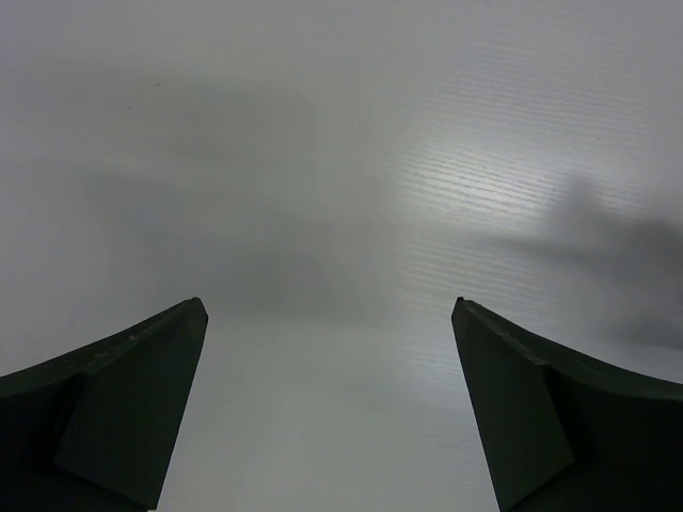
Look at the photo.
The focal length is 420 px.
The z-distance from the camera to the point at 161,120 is 0.244 m.
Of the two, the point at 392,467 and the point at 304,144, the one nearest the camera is the point at 304,144.
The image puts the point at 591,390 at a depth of 0.067 m.
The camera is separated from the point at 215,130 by 0.245 m.
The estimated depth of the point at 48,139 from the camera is 0.247 m.
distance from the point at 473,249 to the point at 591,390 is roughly 0.196 m
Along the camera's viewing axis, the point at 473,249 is 0.257 m out.
